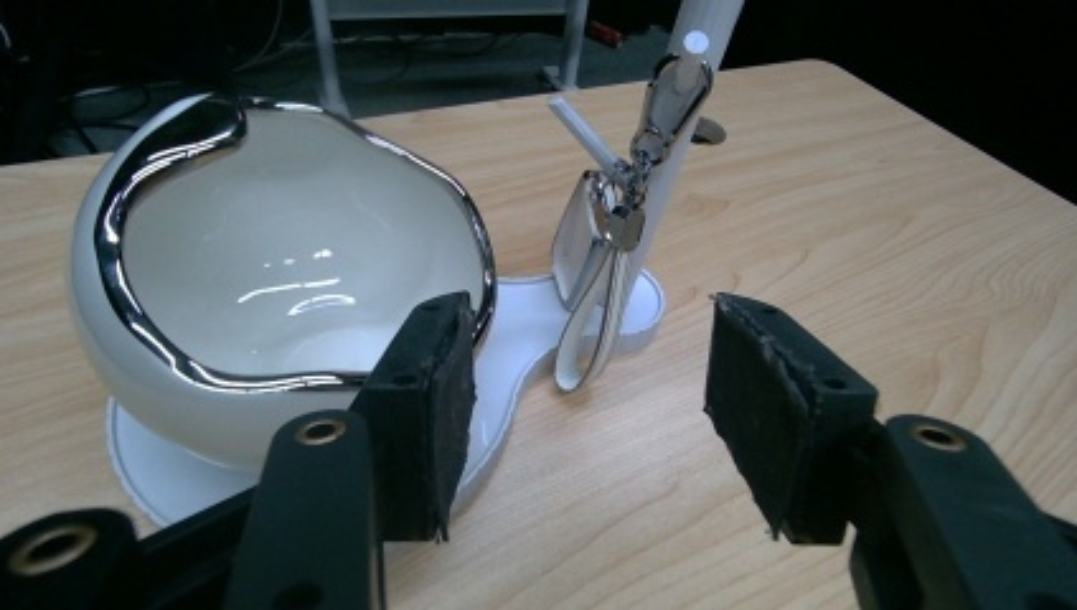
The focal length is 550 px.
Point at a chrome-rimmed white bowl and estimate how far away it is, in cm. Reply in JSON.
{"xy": [270, 230], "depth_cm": 22.8}
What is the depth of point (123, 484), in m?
0.213
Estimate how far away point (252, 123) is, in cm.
19.3
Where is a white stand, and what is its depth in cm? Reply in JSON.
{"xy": [176, 484], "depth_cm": 20.3}
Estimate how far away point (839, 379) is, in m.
0.072
